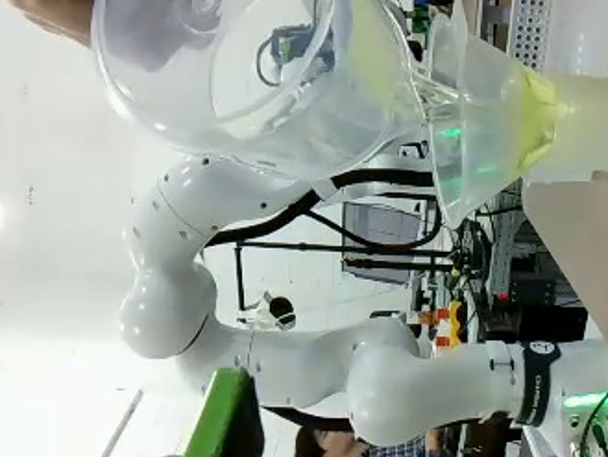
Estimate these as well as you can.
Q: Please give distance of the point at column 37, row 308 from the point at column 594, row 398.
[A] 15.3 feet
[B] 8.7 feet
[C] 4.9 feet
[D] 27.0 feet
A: [A]
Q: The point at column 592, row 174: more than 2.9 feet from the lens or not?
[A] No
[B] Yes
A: [A]
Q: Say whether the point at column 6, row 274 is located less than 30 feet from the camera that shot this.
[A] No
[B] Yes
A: [B]
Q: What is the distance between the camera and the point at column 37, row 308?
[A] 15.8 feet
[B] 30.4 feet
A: [A]
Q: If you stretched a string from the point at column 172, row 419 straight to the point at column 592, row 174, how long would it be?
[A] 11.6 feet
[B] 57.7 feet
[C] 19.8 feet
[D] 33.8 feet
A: [A]
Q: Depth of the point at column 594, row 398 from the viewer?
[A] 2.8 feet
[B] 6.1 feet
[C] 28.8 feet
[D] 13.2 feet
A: [A]
